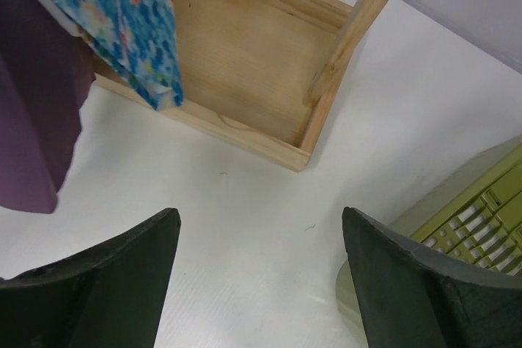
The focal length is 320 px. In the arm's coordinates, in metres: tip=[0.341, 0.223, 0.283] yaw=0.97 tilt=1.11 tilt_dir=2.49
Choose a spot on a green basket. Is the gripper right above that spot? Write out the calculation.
Green basket: pixel (495, 218)
Spot straight below the gripper: (239, 235)
Gap right in the image ≈ 0.352 m
Gap up in the image ≈ 0.022 m
Image right, in the arm's axes = (cos(yaw), sin(yaw)) = (cos(0.97), sin(0.97)) = (0.565, 0.825)
Image up, in the arm's axes = (-sin(yaw), cos(yaw)) = (-0.825, 0.565)
Move = gap right * image right + gap up * image up = 0.352 * (0.565, 0.825) + 0.022 * (-0.825, 0.565) = (0.181, 0.303) m
New position = tip + move = (0.341, 0.223) + (0.181, 0.303) = (0.522, 0.526) m
Length of the move = sqrt(0.181^2 + 0.303^2) = 0.353 m
Lined up (within 0.02 m)? 0.353 >= 0.02, so no
